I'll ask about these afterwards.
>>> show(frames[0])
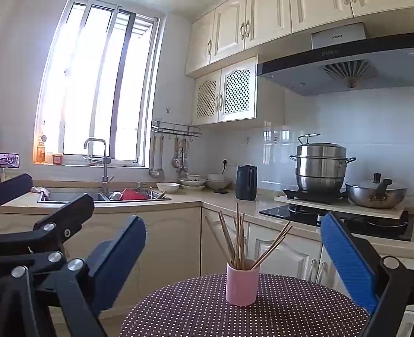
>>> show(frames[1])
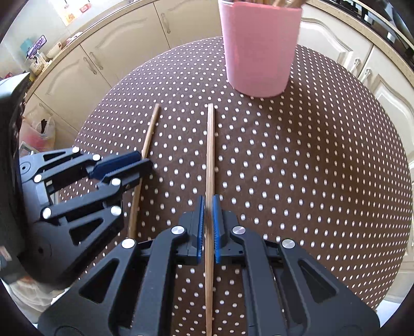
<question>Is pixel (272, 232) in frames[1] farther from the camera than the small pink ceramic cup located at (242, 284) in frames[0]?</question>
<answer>no</answer>
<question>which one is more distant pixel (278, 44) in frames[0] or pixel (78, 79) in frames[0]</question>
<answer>pixel (78, 79) in frames[0]</answer>
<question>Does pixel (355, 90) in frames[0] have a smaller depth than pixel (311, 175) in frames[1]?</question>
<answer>no</answer>
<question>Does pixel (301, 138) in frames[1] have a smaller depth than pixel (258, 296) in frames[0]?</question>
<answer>yes</answer>
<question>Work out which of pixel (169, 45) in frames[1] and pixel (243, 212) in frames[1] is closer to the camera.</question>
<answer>pixel (243, 212) in frames[1]</answer>
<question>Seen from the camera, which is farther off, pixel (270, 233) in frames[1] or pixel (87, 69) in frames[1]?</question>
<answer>pixel (87, 69) in frames[1]</answer>
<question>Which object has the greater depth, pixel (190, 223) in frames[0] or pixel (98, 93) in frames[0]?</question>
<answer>pixel (98, 93) in frames[0]</answer>
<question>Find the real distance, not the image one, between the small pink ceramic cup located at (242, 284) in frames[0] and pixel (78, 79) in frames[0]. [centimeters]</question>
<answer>179.9</answer>
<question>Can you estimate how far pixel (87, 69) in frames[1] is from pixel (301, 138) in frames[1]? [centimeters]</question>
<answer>101.3</answer>
